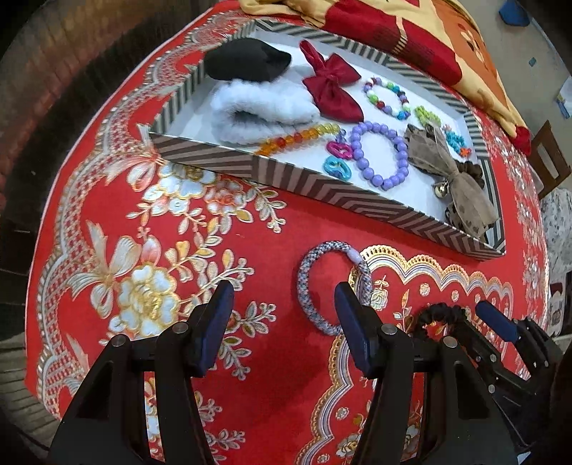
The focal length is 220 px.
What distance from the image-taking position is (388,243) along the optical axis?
15.8 cm

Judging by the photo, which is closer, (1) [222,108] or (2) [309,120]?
(1) [222,108]

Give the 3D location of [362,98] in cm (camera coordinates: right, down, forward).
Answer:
(8.8, -15.0, 19.8)

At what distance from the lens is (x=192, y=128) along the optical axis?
161 mm

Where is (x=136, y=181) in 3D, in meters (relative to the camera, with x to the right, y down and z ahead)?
(-0.119, -0.043, 0.147)

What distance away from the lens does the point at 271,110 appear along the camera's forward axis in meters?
0.137

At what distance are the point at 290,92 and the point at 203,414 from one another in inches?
9.65

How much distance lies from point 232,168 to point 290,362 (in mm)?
135

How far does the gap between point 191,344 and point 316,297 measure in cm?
9.1

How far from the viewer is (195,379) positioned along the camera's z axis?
0.117m

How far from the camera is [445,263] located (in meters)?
0.162

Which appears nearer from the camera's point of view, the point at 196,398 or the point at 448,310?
the point at 196,398

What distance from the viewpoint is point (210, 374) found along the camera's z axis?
0.394 feet

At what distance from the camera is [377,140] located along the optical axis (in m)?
0.182

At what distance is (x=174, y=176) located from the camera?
0.151 meters

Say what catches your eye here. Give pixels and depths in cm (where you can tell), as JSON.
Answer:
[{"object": "beige bow", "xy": [454, 179], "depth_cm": 15.1}, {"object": "grey-blue braided bracelet", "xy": [334, 286]}, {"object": "striped box", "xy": [315, 186], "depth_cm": 13.6}, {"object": "purple bead bracelet", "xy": [379, 156]}, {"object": "white fluffy scrunchie", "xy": [257, 107], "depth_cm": 13.2}, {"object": "red embroidered tablecloth", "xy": [272, 229], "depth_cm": 15.0}]

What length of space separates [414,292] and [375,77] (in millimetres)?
261
